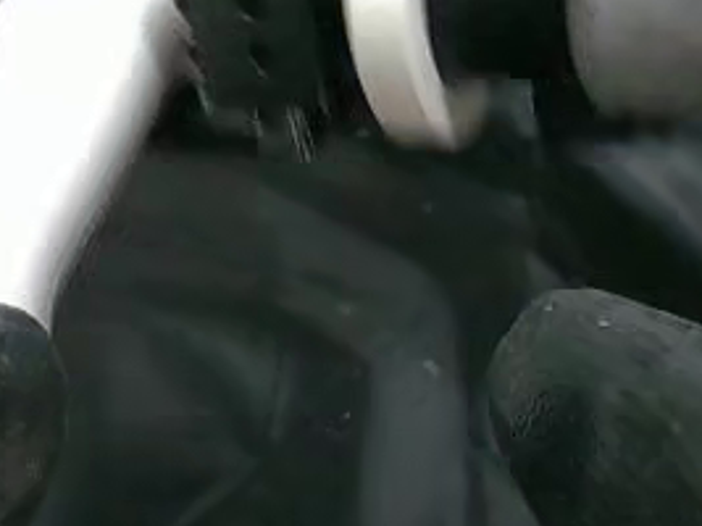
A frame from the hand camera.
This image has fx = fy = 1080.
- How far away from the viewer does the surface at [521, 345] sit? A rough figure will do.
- 10 centimetres from the camera.
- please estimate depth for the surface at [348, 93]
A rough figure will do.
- Close to 18 centimetres.
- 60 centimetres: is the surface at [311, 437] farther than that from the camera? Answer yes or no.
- No
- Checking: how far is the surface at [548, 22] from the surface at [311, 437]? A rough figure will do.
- 11 centimetres
